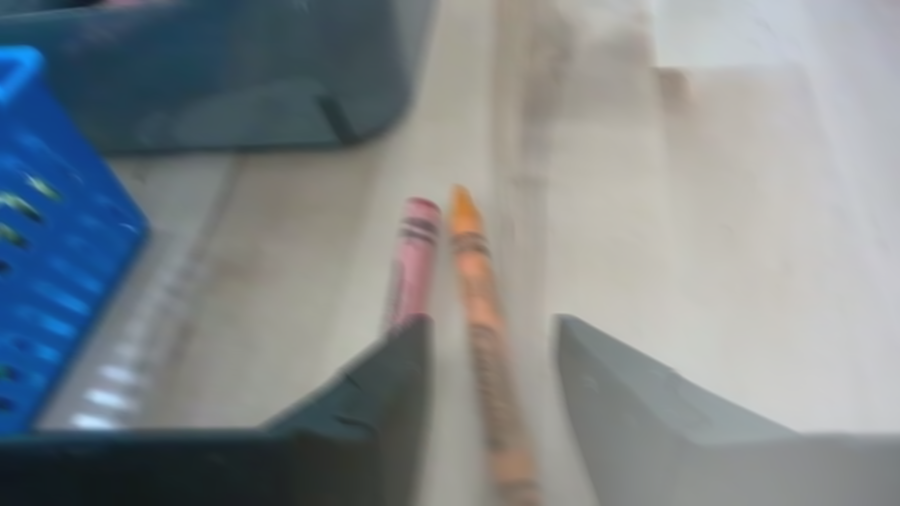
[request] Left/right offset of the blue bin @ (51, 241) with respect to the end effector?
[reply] 11.5 centimetres to the left
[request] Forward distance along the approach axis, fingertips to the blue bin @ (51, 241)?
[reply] about 1.5 centimetres
